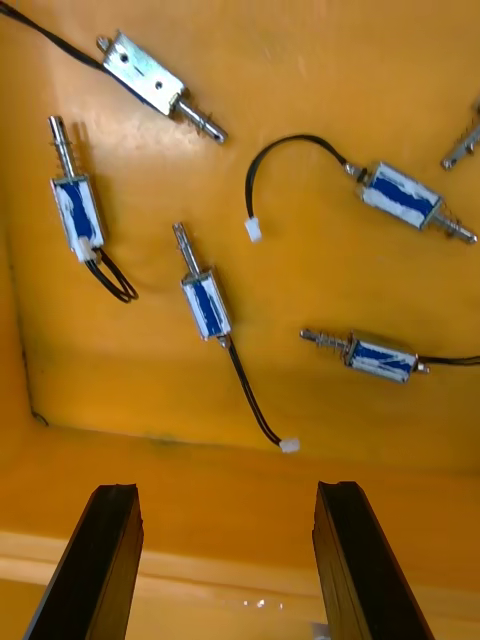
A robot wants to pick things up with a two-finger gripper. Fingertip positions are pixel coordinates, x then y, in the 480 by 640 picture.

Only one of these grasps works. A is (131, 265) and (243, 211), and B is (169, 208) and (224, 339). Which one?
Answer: B

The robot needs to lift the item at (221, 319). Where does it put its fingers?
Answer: [[163, 288], [241, 265]]

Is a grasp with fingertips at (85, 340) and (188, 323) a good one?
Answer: No

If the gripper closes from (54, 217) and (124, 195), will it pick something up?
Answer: Yes

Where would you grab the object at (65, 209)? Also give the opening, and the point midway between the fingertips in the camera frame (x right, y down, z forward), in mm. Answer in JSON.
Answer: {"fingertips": [[53, 225], [130, 212]], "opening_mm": 38, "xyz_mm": [-63, -41, 177]}

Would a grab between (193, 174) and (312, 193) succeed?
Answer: Yes

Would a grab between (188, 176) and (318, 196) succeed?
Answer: Yes

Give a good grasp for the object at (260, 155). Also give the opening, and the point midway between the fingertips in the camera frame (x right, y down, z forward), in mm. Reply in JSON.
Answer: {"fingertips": [[219, 180], [288, 193]], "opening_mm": 30, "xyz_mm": [10, -52, 165]}

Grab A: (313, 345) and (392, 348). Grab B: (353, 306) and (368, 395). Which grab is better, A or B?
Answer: B

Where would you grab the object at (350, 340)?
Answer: [[341, 379], [364, 310]]

